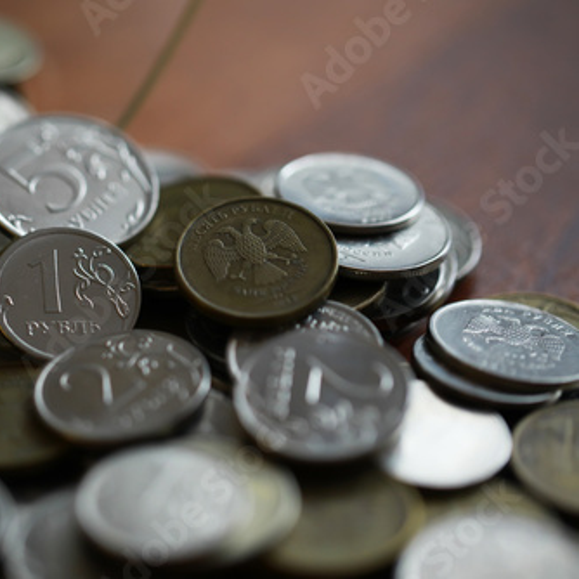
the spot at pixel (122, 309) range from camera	8 inches.
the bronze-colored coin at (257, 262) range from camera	8 inches.
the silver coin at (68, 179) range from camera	8 inches.
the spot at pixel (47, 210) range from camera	8 inches.
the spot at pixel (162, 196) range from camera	8 inches.
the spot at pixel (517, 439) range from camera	7 inches.
